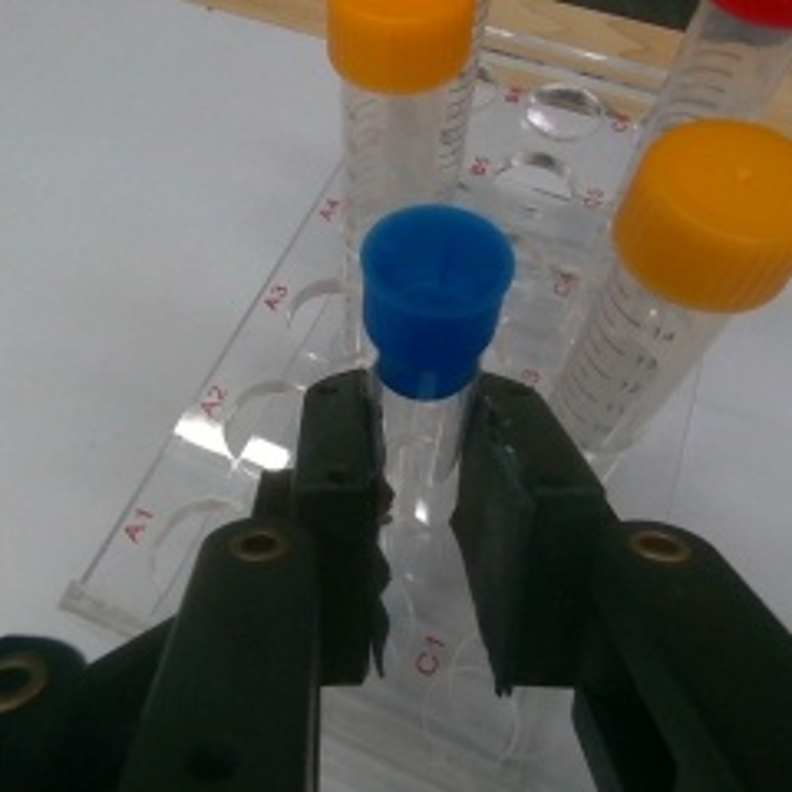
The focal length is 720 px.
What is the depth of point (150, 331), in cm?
21.6
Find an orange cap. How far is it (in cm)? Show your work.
Position in the image: (397, 41)
Opposite edges: (328, 47), (470, 47)
Span in pixels = 470 - 328 = 142 px
Actual span: about 2.0 cm
Distance = focal length * actual span / span in pixels = 720 * 2.0 / 142 = 10.1 cm
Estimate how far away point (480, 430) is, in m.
0.088
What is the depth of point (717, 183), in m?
0.077
